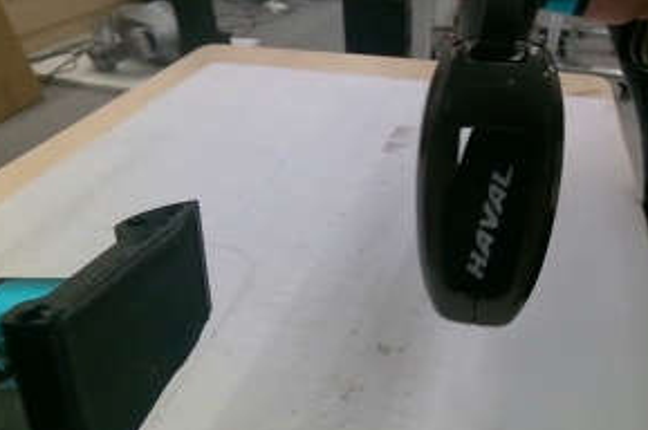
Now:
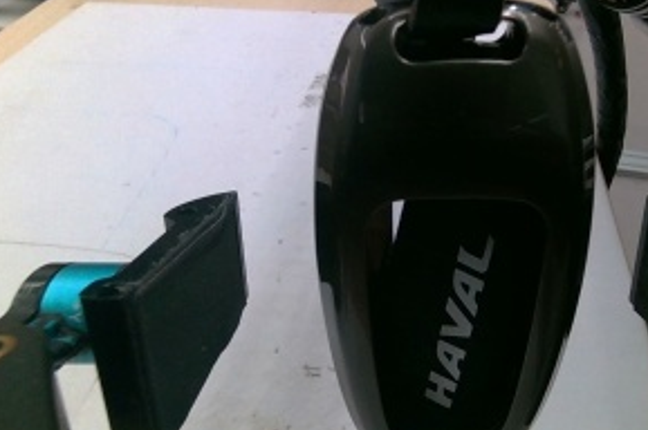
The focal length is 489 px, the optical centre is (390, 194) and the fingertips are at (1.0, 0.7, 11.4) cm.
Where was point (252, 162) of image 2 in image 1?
[341, 190]
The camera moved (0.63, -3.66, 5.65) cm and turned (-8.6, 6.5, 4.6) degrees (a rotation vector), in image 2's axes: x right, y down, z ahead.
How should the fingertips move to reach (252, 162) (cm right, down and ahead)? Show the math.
Match in image 1: (341, 190)
Lens distortion: small
With the camera's turn undone = (341, 190) rotated by (8.6, -6.5, -4.6) degrees = (280, 122)
Parallax in y = 122 - 162 = -40 px
Pixels from centre = 122 - 194 = -72 px
Depth = (focal length · move down - pixels from centre · move ahead) / parallax = (489 · (-3.66) - (-72) · 5.65) / (-40) = (-1789.74 - (-406.8)) / (-40) = -1382.94 / (-40) = 34.6 cm
Right of the camera = (x - centre x) · depth / focal length = (252 - 390) · 34.6 / 489 = -9.8 cm
Down from the camera = (y - centre y) · depth / focal length = (162 - 194) · 34.6 / 489 = -2.3 cm
Offset = (right, down, depth) - fingertips = (-9.8, -2.3, 34.6) - (1.0, 0.7, 11.4) = (-10.8, -3.0, 23.2) cm
Between the fingers? no
